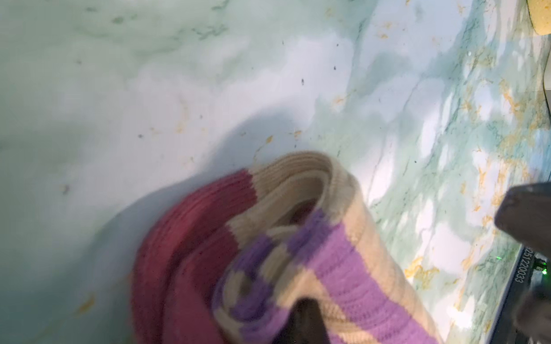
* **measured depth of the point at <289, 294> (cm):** 7.4
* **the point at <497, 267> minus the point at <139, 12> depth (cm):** 17.3
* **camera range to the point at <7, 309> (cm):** 6.9
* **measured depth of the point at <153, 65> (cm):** 7.7
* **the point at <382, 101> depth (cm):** 13.4
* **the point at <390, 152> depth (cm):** 14.1
